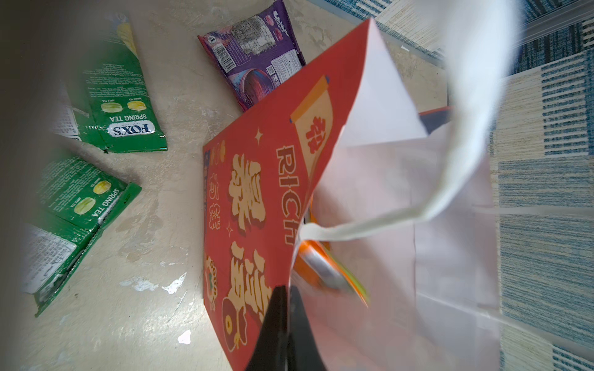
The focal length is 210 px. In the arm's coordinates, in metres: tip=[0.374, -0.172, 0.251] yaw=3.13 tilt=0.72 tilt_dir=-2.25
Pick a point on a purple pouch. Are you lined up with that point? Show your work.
Purple pouch: pixel (254, 52)
Going straight down, the gripper lands at: (266, 283)
Offset right in the image ≈ 0.059 m, after correcting for the viewing angle (in raw pixels, the point is left of the landing spot)
Offset up in the image ≈ 0.247 m
Image right, in the arm's axes = (cos(yaw), sin(yaw)) = (cos(3.13), sin(3.13)) = (-1.000, 0.012)
Image up, in the arm's axes = (-sin(yaw), cos(yaw)) = (-0.012, -1.000)
Move = offset right × image right + offset up × image up = 0.059 × (-1.000, 0.012) + 0.247 × (-0.012, -1.000) = (-0.062, -0.246) m
Target = tip + move = (0.374, -0.172) + (-0.062, -0.246) = (0.312, -0.418) m
Distance to move = √((-0.062)² + (-0.246)²) = 0.254 m
Lined up (within 0.02 m)? 0.254 ≥ 0.02, so no
